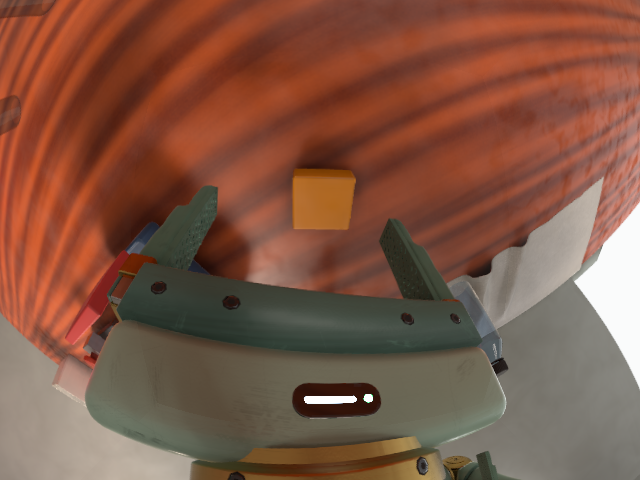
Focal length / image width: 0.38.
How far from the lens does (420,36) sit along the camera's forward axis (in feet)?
0.387

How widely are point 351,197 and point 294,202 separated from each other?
4.2cm

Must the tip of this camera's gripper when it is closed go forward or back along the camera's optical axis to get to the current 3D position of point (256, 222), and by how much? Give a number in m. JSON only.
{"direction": "forward", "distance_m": 0.051}

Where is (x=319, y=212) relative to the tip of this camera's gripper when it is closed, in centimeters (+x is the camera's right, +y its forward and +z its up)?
(1.0, 2.9, 0.5)

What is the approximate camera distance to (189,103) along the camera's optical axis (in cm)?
13.7

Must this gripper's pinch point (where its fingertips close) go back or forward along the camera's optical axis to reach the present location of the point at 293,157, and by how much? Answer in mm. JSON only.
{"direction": "forward", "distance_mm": 20}

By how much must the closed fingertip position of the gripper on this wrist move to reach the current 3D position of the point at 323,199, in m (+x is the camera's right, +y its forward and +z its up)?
(0.013, 0.023, 0.014)

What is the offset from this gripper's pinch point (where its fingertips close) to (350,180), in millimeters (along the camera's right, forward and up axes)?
(32, 15, 26)

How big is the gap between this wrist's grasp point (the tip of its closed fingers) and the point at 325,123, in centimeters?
6.9

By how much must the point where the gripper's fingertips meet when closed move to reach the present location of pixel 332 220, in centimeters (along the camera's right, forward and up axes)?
(2.0, 3.4, -0.1)

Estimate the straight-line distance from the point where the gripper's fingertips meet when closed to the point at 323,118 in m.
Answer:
0.071

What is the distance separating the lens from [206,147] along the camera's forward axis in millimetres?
159

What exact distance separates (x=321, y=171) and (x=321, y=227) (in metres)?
0.044

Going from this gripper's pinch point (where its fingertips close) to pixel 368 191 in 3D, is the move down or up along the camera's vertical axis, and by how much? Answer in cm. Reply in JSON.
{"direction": "up", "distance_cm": 2.4}

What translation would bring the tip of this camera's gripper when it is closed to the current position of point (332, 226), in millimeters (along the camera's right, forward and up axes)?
(20, 38, -5)

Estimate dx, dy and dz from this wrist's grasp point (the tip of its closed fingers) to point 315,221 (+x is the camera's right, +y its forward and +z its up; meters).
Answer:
(0.007, 0.034, -0.002)

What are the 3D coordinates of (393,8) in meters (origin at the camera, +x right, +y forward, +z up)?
(0.051, 0.106, 0.159)

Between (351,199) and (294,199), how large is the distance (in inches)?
1.65

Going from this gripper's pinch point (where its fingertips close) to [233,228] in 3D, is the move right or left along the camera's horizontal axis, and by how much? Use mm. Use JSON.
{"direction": "left", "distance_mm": 66}

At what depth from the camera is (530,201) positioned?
207 mm
